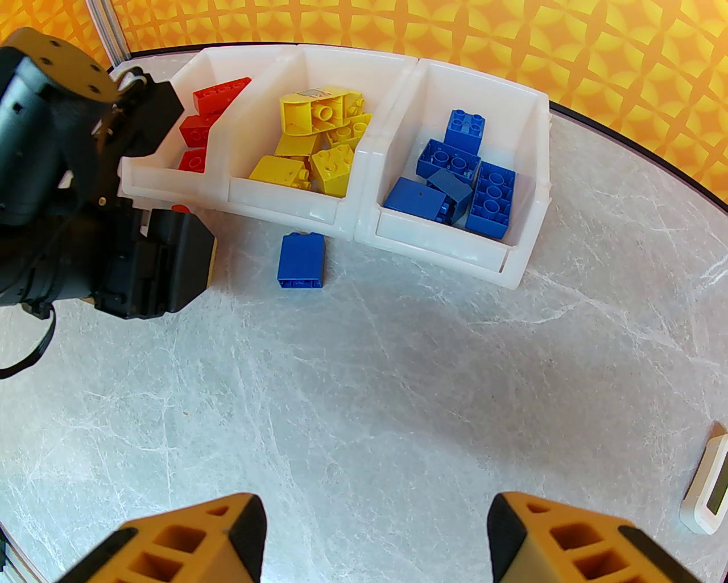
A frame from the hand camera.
the containers at pixel (438, 242) camera distance (centimetres) = 25.1
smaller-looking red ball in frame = nope
point (86, 83) camera depth (centimetres) = 8.8
blue brick (x, y) = (301, 260)
legos (x, y) = (333, 171)
